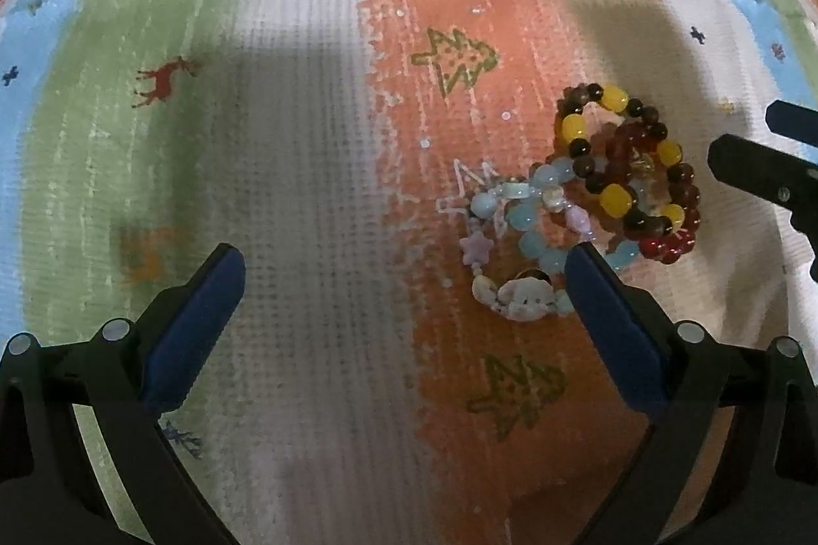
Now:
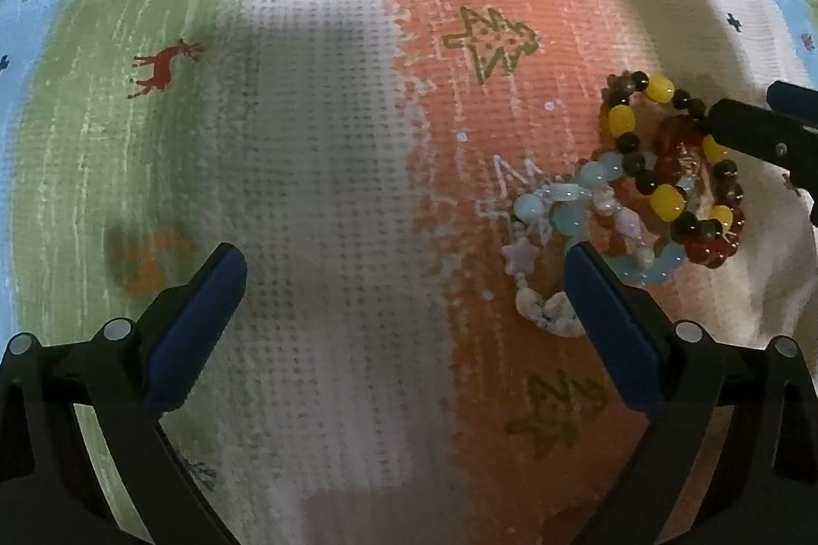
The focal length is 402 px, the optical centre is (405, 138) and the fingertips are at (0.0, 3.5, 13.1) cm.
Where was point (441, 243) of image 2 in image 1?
[405, 236]
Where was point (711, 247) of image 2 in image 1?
[662, 243]
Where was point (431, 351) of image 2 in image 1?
[394, 330]
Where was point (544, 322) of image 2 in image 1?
[497, 306]
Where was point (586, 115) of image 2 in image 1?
[541, 124]
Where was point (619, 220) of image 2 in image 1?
[569, 216]
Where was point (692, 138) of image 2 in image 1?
[648, 144]
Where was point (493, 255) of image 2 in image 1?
[452, 247]
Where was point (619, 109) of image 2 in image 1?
[572, 118]
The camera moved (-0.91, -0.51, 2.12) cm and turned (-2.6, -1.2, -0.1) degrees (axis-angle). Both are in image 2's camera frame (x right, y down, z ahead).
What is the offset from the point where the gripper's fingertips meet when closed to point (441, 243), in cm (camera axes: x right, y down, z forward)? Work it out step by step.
Same point in image 1: (405, 236)
Lens distortion: small
With the camera's turn undone = (405, 236) rotated by (2.6, 1.2, 0.1) degrees = (413, 217)
Shift in x = 413 − 441 = -28 px
Pixels from centre = 413 − 405 = 8 px
Depth = (focal length × move right − pixels from centre × move ahead) / shift = (402 × (-0.91) − 8 × 2.12) / (-28) = (-365.82 − 16.96) / (-28) = -382.78 / (-28) = 13.7 cm
Right of the camera = (x − centre x) × depth / focal length = (441 − 405) × 13.7 / 402 = 1.2 cm
Down from the camera = (y − centre y) × depth / focal length = (243 − 138) × 13.7 / 402 = 3.6 cm
Offset = (right, down, depth) − fingertips = (1.2, 3.6, 13.7) − (0.0, 3.5, 13.1) = (1.2, 0.1, 0.6) cm
Would closing now pinch that exact spot? maybe
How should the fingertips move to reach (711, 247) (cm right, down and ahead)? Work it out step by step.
Same point in image 1: (662, 243)
Lens distortion: too large to triangulate
Estimated depth ≈ 13.0 cm
Right of the camera ≈ 13.1 cm
Down from the camera ≈ 4.7 cm
Offset = (right, down, depth) − fingertips = (13.1, 4.7, 13.0) − (0.0, 3.5, 13.1) = (13.1, 1.2, -0.1) cm
Would closing now pinch that exact spot? no
